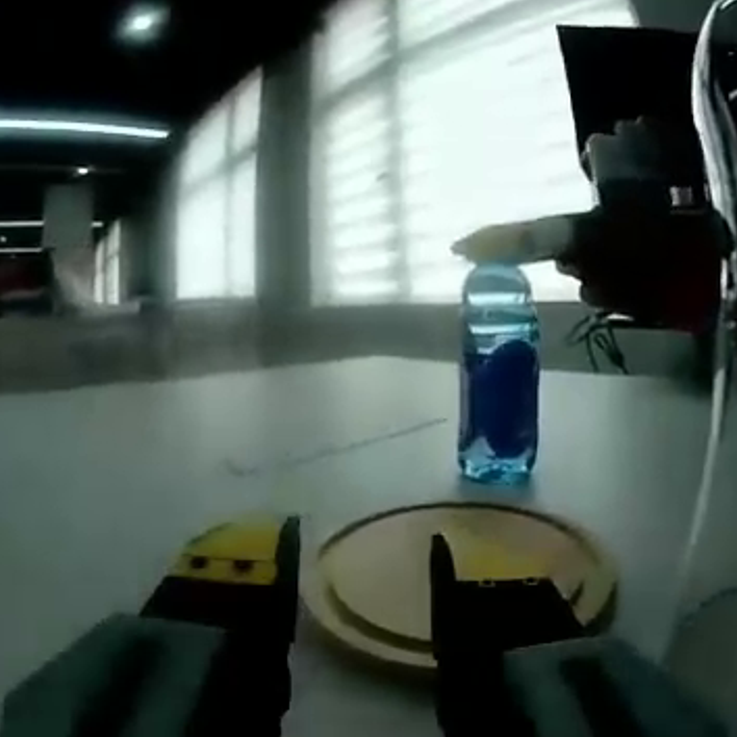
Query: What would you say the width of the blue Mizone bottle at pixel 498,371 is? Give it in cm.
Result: 6
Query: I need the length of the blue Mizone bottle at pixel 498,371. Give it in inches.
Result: 7
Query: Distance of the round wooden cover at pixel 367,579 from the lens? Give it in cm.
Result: 20
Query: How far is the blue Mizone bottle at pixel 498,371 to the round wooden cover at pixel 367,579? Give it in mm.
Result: 191
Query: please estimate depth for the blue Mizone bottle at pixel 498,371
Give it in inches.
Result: 13
